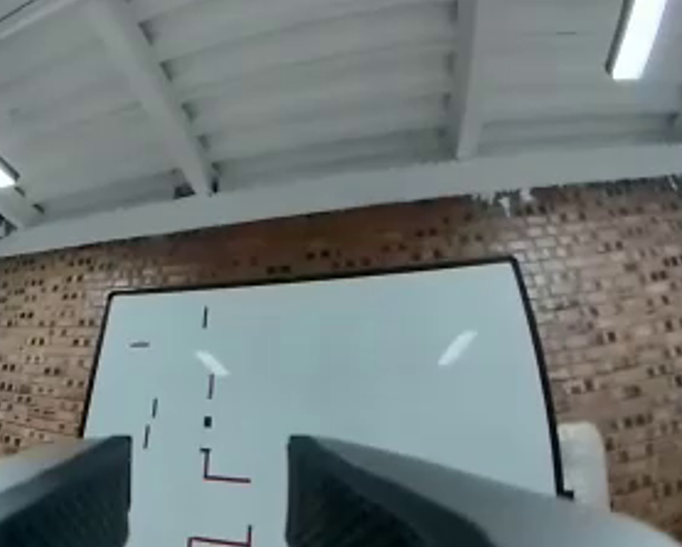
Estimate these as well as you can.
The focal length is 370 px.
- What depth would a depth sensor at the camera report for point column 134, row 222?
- 208 cm.
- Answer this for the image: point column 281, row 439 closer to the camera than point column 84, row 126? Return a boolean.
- True
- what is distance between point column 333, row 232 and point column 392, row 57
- 93 cm.
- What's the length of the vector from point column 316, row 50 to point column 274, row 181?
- 93 cm.
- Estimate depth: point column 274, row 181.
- 238 cm.
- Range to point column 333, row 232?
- 195 cm.
